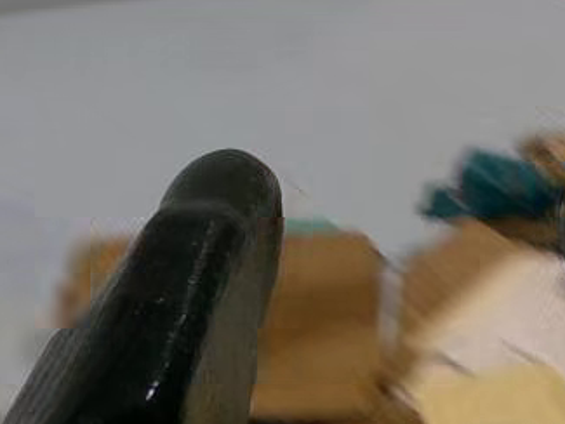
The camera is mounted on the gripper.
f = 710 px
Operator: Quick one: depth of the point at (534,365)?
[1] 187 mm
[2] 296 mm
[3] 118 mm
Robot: 1
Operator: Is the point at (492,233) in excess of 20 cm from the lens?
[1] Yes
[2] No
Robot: 1
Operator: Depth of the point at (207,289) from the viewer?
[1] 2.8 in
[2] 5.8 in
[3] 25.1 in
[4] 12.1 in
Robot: 1
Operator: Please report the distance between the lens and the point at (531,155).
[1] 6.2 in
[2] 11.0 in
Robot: 2
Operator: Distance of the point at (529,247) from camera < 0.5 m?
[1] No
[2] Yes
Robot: 2
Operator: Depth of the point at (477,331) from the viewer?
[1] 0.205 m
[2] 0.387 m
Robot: 1
